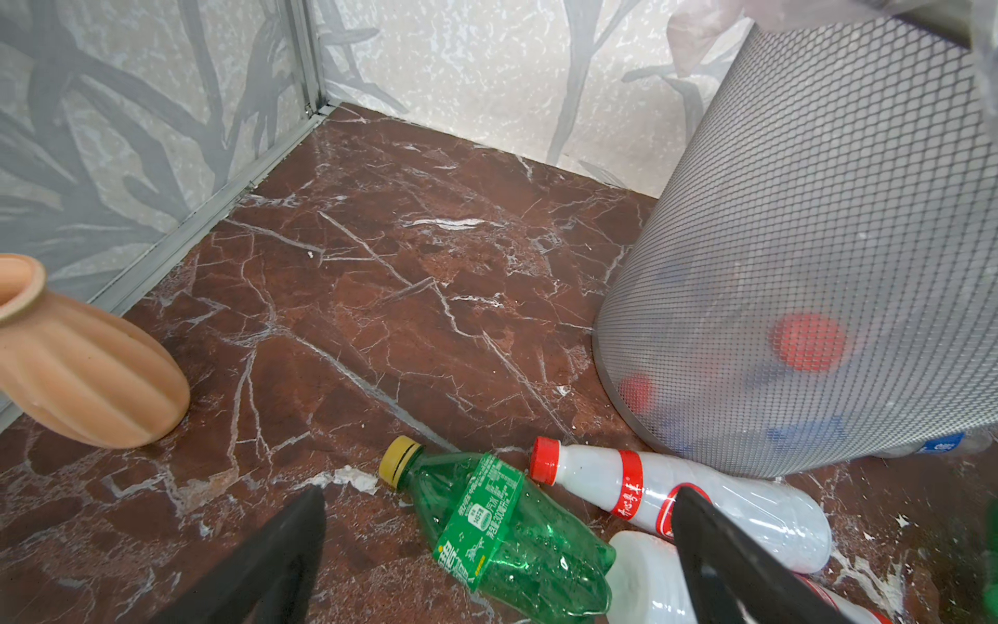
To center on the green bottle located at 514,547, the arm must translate right.
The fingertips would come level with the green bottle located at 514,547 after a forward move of 7 cm.
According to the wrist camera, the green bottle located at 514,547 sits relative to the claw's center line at 13 cm down.
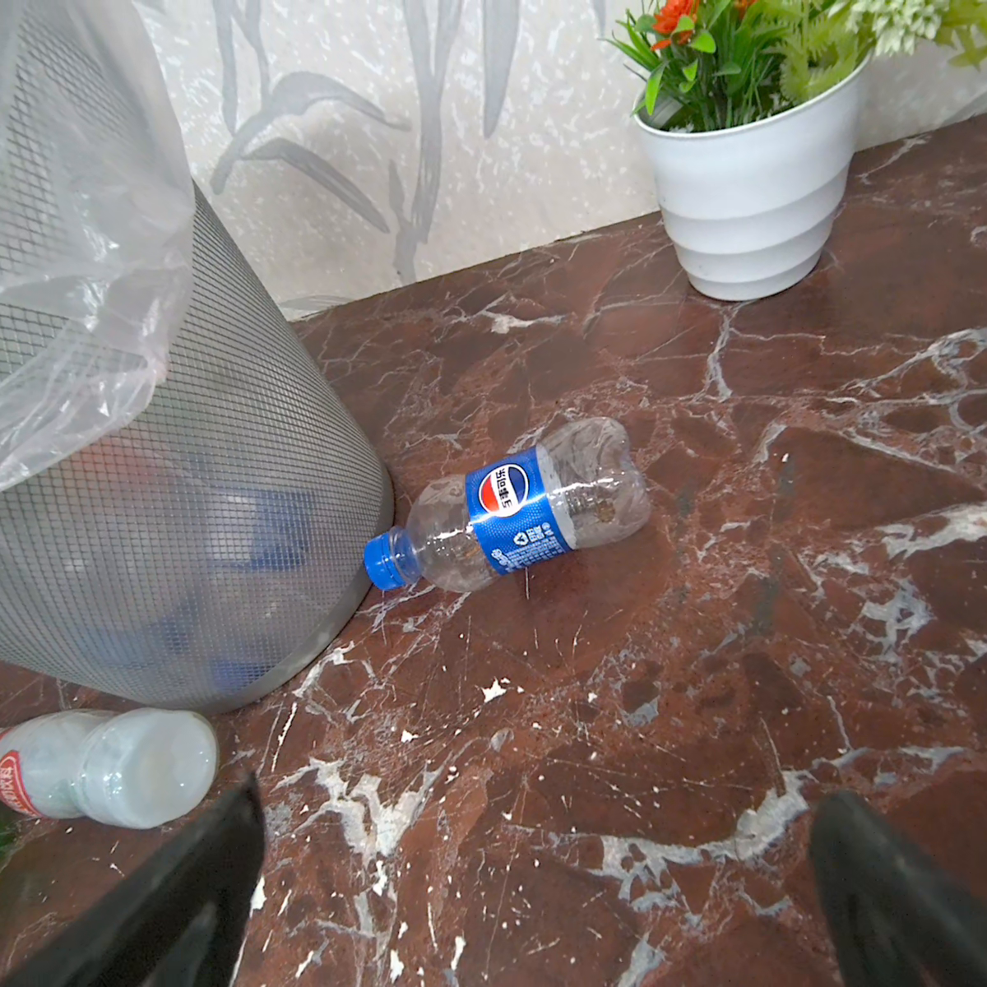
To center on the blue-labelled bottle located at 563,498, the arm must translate right.
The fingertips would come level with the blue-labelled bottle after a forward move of 18 cm.
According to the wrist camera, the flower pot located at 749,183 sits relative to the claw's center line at 10 cm up.
